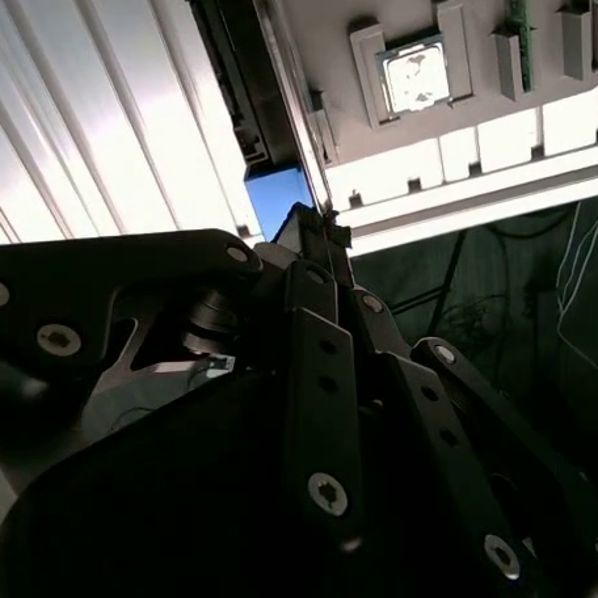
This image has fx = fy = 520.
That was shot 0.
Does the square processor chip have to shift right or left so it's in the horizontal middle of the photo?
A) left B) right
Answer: A) left
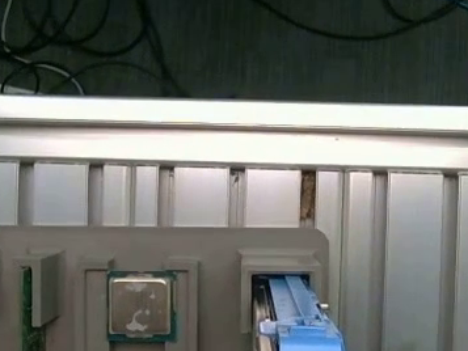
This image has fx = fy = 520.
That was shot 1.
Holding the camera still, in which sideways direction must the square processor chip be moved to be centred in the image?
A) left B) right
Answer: B) right
